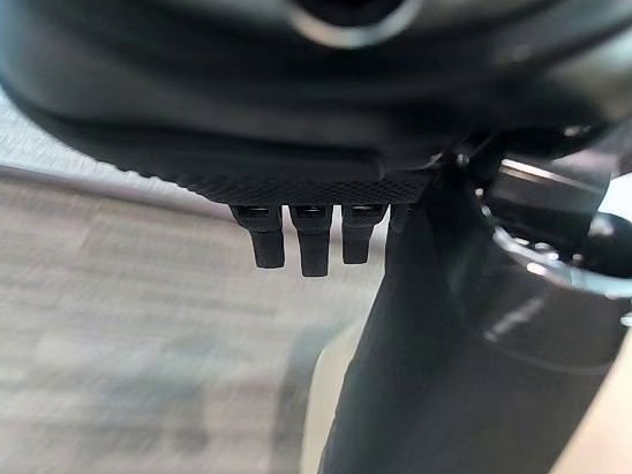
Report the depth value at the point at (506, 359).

2.4 inches or so.

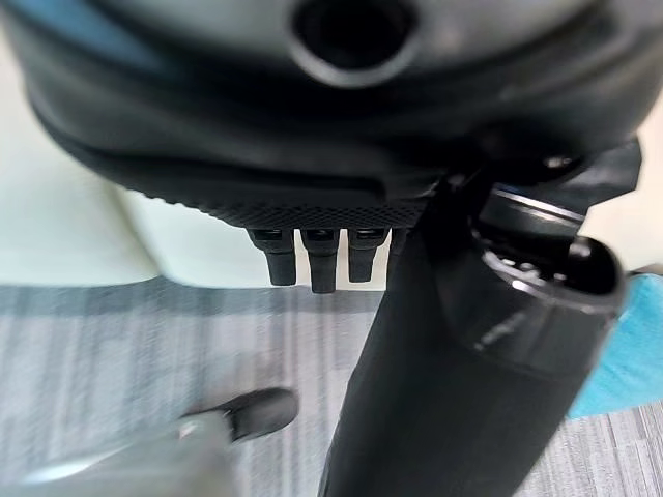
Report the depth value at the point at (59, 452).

19.2 inches or so.

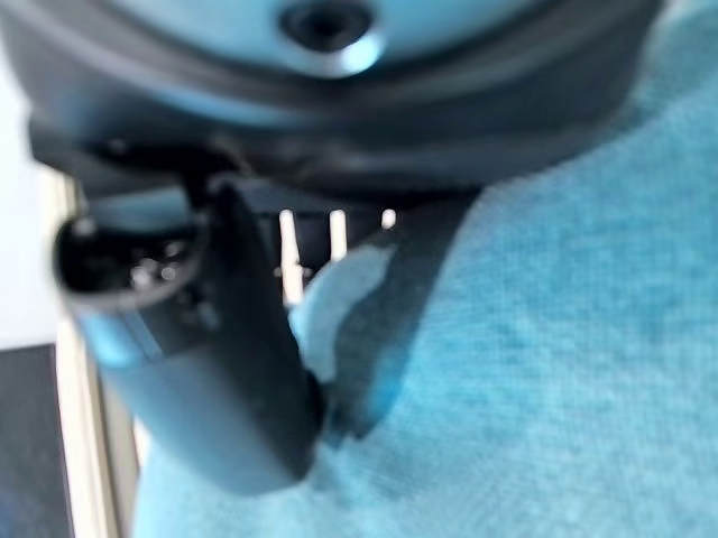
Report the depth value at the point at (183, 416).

2.7 inches or so.

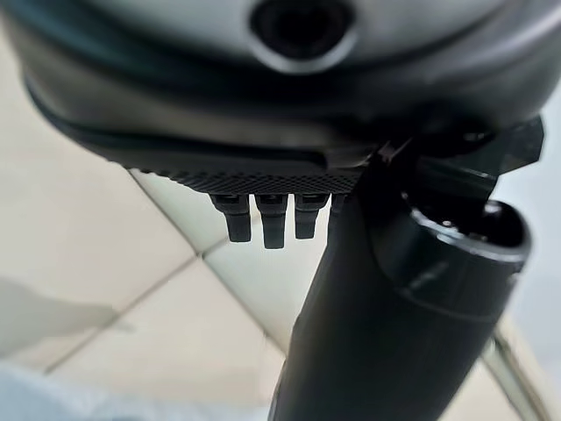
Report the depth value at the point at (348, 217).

3.3 inches or so.

